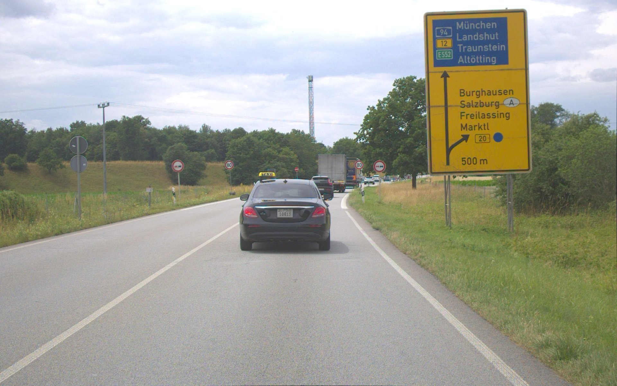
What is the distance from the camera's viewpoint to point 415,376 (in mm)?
8644

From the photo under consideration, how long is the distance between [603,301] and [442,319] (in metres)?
2.84

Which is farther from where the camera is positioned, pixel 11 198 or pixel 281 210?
pixel 11 198

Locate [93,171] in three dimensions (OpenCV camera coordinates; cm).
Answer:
(-731, -59, 3780)

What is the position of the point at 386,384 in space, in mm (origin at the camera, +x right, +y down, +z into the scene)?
(597, 1449, 8215)

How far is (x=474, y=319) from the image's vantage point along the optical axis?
39.0ft

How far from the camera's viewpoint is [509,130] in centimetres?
3205

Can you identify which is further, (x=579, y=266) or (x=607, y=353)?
(x=579, y=266)

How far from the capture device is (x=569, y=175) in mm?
38781

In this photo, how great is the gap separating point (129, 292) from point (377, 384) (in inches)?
284

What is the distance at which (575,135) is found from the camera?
40.4 meters

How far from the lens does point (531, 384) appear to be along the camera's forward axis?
824 cm

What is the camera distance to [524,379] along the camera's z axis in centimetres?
840

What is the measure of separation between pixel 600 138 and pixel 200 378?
29573 millimetres

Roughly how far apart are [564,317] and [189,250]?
12.3 metres

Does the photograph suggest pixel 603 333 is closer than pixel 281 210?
Yes

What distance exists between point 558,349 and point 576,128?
3251cm

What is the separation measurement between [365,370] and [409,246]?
47.4ft

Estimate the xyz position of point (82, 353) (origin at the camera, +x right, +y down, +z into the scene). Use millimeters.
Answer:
(-1943, 1420, 9546)

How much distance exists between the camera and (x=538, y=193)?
4012 centimetres

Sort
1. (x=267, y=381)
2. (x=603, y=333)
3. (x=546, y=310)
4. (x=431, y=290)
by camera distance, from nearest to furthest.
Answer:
(x=267, y=381)
(x=603, y=333)
(x=546, y=310)
(x=431, y=290)

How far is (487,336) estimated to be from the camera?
35.3 ft

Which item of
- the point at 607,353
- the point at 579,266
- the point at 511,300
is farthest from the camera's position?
the point at 579,266
